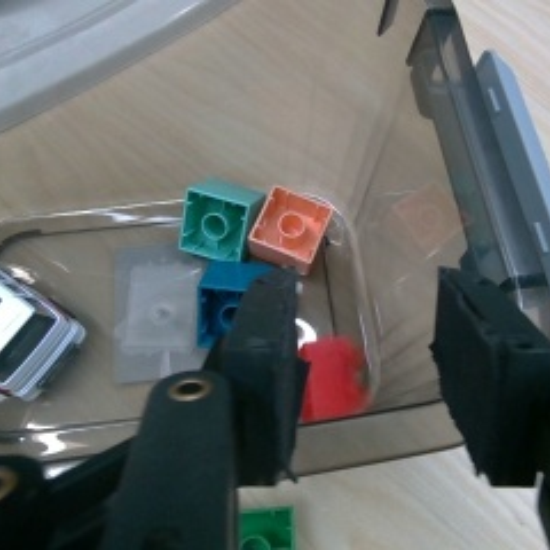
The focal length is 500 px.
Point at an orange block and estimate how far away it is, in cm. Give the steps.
Location: (294, 218)
Endpoints: (258, 218), (318, 241)
Size in pixels = sqrt((318 - 258)**2 + (241 - 218)**2) = 64 px
Actual size ~ 3.1 cm
Depth = focal length * actual size / size in pixels = 500 * 3.1 / 64 = 24.2 cm
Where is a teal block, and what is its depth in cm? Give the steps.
Location: (223, 205)
Endpoints: (205, 255), (229, 183)
Size in pixels = sqrt((229 - 205)**2 + (255 - 183)**2) = 76 px
Actual size ~ 3.7 cm
Depth = focal length * actual size / size in pixels = 500 * 3.7 / 76 = 24.3 cm
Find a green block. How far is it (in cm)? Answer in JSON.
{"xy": [269, 521], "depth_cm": 19.5}
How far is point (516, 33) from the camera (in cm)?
34.4
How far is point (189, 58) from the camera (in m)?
0.309
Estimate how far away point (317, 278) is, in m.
0.258
